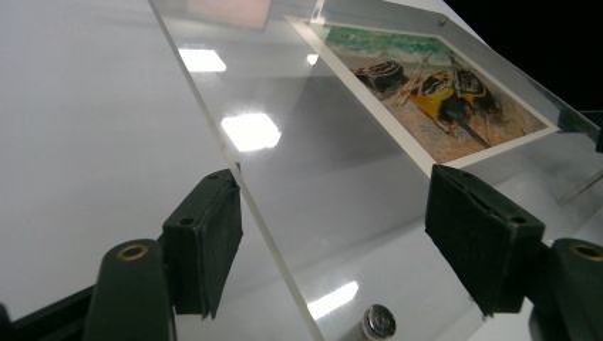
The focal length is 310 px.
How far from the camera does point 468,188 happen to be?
0.08 meters

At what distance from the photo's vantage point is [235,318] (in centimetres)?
12.5

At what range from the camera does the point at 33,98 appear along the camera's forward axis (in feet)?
0.47

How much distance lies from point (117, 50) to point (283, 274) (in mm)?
158

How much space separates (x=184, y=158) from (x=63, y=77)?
0.240 feet

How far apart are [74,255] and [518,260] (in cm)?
14.2

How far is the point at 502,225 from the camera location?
6.9 centimetres

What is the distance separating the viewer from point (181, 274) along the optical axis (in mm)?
67

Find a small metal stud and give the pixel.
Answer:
(377, 323)

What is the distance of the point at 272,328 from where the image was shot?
0.420 ft

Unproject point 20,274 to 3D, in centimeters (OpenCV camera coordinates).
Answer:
(-9.6, 3.6, 10.5)

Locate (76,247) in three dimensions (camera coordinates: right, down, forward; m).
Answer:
(-0.085, 0.029, 0.116)

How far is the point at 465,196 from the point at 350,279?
0.09m

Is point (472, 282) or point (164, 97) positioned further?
point (164, 97)

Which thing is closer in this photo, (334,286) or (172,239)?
(172,239)

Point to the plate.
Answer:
(306, 164)

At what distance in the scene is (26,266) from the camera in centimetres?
10.7

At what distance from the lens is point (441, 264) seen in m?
0.19

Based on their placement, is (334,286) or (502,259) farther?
(334,286)
